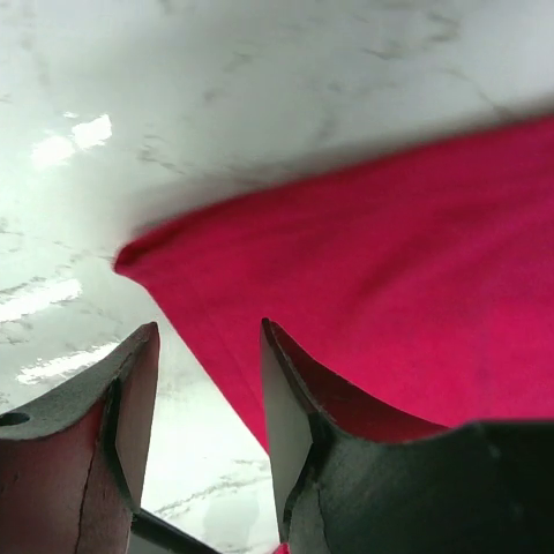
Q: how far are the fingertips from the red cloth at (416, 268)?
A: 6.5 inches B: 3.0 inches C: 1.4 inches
B
